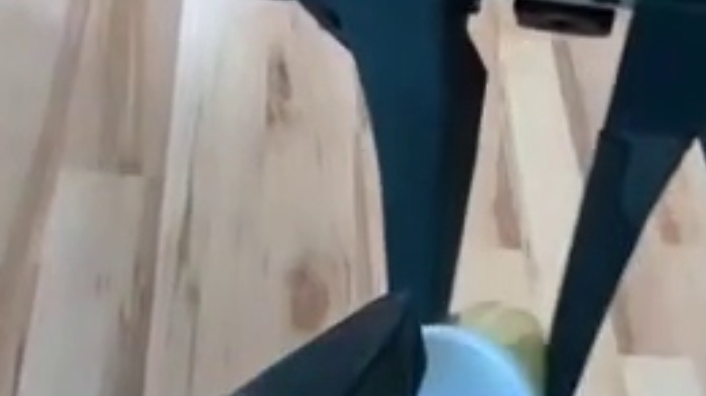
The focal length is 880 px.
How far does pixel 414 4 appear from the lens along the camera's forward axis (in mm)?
155

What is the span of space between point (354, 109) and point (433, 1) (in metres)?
0.32

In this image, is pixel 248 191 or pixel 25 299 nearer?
pixel 25 299

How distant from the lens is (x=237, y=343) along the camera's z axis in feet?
1.26

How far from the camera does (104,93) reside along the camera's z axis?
1.440 ft

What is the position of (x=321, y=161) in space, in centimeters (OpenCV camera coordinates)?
(-1.4, -1.8, 44.6)

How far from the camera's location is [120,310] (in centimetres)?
38.0

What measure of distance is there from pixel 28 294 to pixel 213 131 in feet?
0.37

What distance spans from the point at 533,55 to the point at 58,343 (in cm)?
31.2

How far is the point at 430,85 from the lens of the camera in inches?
6.14

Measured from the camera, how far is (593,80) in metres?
0.53

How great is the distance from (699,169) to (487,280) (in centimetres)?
17.6

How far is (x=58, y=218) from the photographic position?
0.40 meters

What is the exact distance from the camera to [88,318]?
0.38m

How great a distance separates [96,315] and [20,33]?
152 mm

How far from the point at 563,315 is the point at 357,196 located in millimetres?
280

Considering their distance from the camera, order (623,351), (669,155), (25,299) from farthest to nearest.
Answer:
(623,351) > (25,299) > (669,155)

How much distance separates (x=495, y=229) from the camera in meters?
0.45

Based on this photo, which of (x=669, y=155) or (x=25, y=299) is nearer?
(x=669, y=155)

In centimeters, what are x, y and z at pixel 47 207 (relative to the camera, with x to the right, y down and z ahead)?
(-12.6, 0.4, 39.9)

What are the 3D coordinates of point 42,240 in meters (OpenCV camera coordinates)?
(-0.125, 0.017, 0.389)

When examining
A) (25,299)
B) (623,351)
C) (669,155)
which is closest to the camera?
(669,155)
